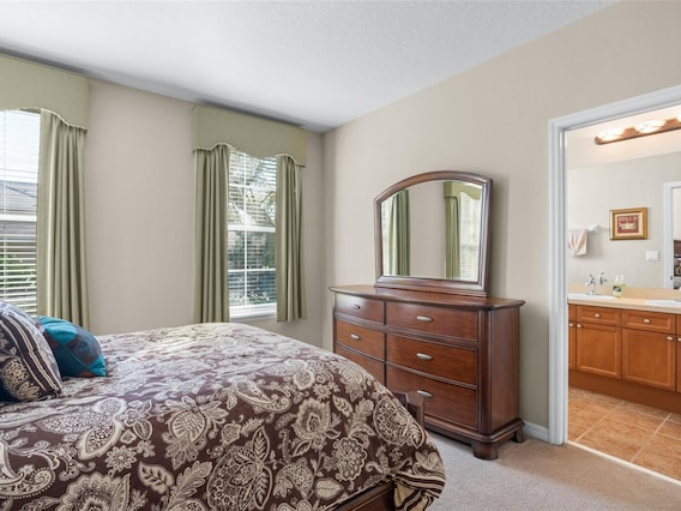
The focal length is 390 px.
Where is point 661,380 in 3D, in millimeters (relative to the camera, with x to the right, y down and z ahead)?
(2596, 1013, 3015)

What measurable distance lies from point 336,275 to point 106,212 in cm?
227

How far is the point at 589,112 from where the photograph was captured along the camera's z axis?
2.30 meters

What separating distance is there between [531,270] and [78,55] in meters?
3.54

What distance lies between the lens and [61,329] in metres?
1.63

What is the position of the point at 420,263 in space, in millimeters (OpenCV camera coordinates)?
(685, 66, 3275)

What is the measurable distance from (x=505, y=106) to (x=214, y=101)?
2559 mm

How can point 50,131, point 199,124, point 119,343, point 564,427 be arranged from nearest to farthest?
point 119,343
point 564,427
point 50,131
point 199,124

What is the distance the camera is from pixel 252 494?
124 cm

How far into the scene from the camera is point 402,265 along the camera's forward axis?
3.45m

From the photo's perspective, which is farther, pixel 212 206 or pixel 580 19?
pixel 212 206

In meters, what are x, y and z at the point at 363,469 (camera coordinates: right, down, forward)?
(0.09, 0.81, 1.47)

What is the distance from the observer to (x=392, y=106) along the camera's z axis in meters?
3.66

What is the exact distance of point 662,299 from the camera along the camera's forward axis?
3.44 metres

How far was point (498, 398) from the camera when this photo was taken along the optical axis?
2366 mm

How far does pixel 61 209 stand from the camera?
298 cm

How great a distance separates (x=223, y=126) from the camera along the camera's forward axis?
373 centimetres

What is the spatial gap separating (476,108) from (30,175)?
339 cm

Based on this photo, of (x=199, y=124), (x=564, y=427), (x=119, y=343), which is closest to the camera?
(x=119, y=343)

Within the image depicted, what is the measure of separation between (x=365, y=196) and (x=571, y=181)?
7.76 feet

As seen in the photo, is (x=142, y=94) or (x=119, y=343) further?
(x=142, y=94)

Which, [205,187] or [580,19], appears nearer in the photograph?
[580,19]

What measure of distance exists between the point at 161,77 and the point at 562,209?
125 inches
